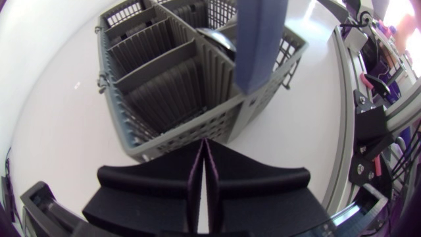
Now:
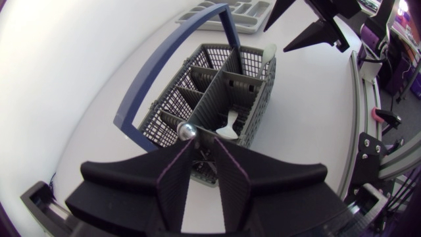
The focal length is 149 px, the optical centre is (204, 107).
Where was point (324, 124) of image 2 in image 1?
[312, 78]
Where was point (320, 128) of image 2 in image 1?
[307, 81]
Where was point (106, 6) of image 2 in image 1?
out of view
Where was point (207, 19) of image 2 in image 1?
out of view
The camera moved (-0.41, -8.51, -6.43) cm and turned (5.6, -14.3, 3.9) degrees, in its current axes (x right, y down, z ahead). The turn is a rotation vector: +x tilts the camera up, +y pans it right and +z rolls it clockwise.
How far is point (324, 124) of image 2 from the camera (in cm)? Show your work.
Match in image 1: (312, 78)
Lens distortion: too large to triangulate
Depth by eye ≈ 23.3 cm
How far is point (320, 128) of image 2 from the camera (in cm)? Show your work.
Match in image 1: (307, 81)
Lens distortion: too large to triangulate
Depth by eye ≈ 23.3 cm
